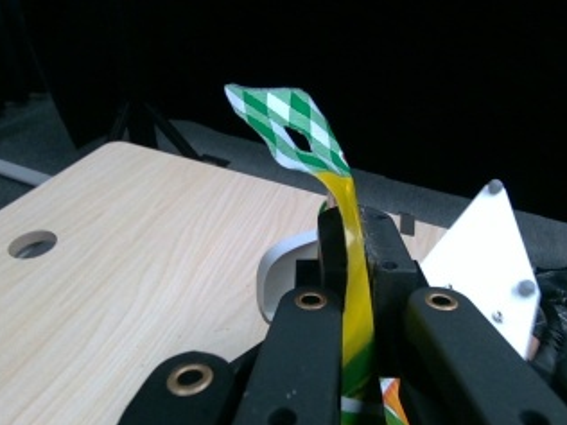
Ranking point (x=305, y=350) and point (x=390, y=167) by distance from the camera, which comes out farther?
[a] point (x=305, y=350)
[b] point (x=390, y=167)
[b]

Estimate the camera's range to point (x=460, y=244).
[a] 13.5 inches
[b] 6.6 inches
[b]

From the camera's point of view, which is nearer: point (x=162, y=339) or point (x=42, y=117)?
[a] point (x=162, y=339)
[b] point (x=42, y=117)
[a]

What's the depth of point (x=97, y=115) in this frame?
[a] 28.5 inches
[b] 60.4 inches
[b]

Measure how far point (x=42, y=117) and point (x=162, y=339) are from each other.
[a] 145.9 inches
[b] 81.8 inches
[b]

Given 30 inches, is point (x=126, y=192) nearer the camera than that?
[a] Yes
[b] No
[a]

